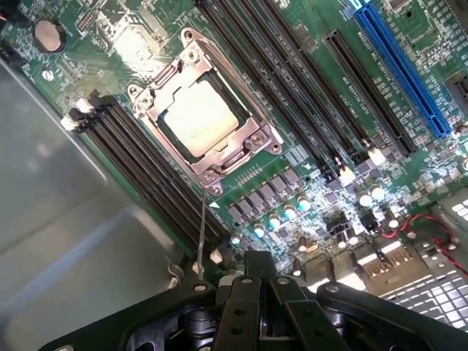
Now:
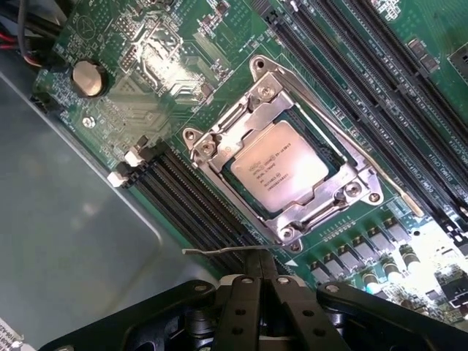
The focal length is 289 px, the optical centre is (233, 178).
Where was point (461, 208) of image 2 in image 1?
[336, 158]
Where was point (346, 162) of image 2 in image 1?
[251, 116]
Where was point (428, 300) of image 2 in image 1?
[317, 237]
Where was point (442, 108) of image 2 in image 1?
[319, 78]
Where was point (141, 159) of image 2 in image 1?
[90, 107]
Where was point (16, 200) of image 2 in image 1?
out of view
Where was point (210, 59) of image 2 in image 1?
[151, 28]
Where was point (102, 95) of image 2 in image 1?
[61, 52]
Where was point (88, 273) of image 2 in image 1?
[37, 192]
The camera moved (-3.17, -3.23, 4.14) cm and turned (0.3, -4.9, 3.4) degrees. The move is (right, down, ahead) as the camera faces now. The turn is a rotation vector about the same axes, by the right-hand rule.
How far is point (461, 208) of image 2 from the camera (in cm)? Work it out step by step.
In image 1: (336, 158)
Lens distortion: small
Without the rotation = (336, 158) rotated by (-0.3, 4.9, -3.4) degrees = (363, 152)
Shift in x = 363 - 461 = -98 px
Pixels from centre = 363 - 233 = 130 px
Depth = (focal length * move right - pixels from centre * move ahead) / shift = (289 * (-3.17) - 130 * 4.14) / (-98) = (-916.13 - 538.2) / (-98) = -1454.33 / (-98) = 14.8 cm
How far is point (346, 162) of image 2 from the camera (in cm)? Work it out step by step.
In image 1: (251, 116)
Lens distortion: small
Without the rotation = (251, 116) rotated by (-0.3, 4.9, -3.4) degrees = (272, 115)
Shift in x = 272 - 346 = -74 px
Pixels from centre = 272 - 233 = 39 px
Depth = (focal length * move right - pixels from centre * move ahead) / shift = (289 * (-3.17) - 39 * 4.14) / (-74) = (-916.13 - 161.46) / (-74) = -1077.59 / (-74) = 14.6 cm
